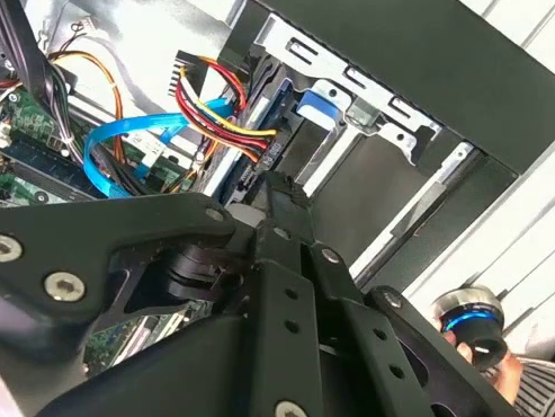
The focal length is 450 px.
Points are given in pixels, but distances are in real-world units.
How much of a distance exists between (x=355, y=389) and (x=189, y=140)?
30.2 centimetres

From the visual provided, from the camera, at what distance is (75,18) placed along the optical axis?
312mm

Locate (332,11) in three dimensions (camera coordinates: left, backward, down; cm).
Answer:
(-1.9, -15.9, -6.8)

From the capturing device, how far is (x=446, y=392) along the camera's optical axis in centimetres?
10.1

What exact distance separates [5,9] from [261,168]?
5.27 inches

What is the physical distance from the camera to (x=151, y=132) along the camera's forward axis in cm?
30.6

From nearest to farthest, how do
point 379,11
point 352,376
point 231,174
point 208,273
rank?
point 352,376, point 208,273, point 379,11, point 231,174

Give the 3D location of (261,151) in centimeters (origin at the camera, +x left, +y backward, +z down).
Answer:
(0.7, -19.8, -2.5)

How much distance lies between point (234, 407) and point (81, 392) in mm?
22

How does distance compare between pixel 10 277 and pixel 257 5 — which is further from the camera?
pixel 257 5

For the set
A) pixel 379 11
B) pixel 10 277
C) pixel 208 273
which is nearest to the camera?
pixel 10 277

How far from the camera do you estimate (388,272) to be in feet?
0.700

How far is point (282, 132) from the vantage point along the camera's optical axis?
0.191 m

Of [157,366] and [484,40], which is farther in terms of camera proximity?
[484,40]

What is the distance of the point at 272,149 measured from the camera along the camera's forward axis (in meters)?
0.193

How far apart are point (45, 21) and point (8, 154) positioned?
10.8 centimetres

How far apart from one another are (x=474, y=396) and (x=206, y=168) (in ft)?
0.708

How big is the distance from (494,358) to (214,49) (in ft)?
1.217

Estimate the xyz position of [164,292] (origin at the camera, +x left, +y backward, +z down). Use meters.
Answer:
(0.027, -0.105, 0.020)

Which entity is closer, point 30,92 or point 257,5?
point 257,5

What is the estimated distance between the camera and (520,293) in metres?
0.454

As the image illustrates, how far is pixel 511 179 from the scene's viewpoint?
7.53 inches

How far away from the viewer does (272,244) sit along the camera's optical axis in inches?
4.64
